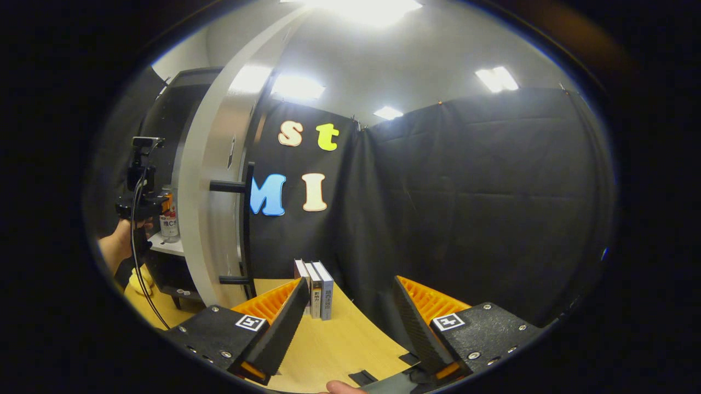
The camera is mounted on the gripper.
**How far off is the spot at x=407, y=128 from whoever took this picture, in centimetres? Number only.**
97.3

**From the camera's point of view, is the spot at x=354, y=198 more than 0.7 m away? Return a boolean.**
True

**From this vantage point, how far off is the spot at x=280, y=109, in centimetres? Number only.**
109.2

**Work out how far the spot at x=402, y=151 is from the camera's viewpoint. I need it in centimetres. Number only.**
99.3

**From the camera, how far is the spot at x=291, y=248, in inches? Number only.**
38.4

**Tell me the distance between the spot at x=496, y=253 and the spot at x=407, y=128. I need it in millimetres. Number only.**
918

